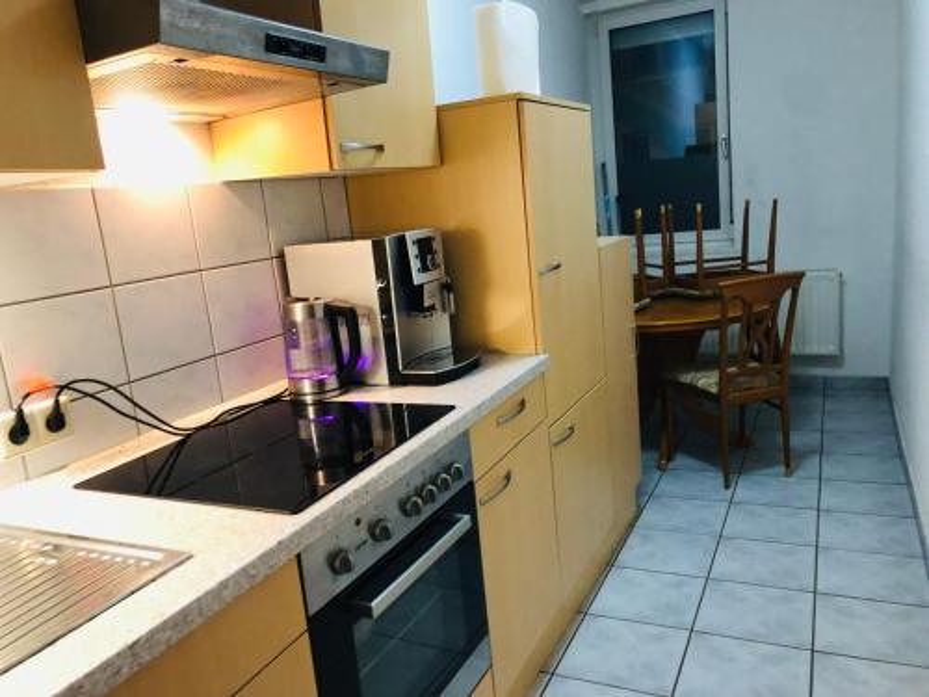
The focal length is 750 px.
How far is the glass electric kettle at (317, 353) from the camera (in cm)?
176.7
